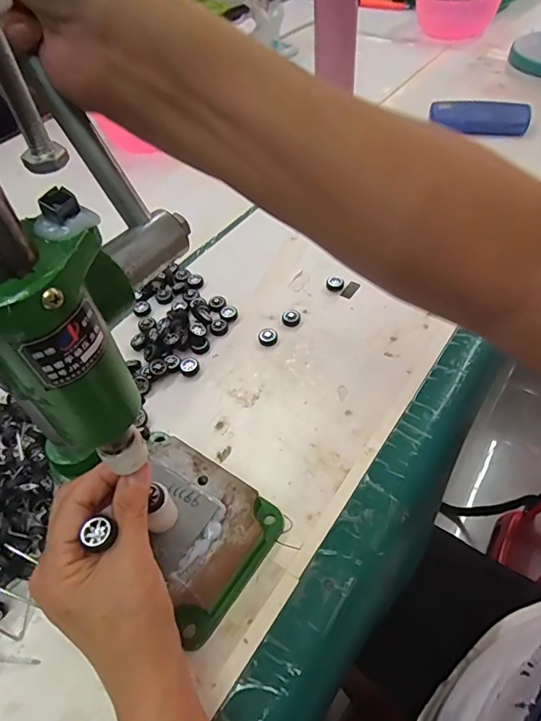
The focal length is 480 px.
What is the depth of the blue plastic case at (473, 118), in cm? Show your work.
Edge pixels: (428, 116), (531, 120)
Real size: about 16.3 cm
Apparent size = sqrt((531 - 428)^2 + (120 - 116)^2) = 103 px
Depth = focal length * real size / apparent size = 480 * 16.3 / 103 = 76.0 cm
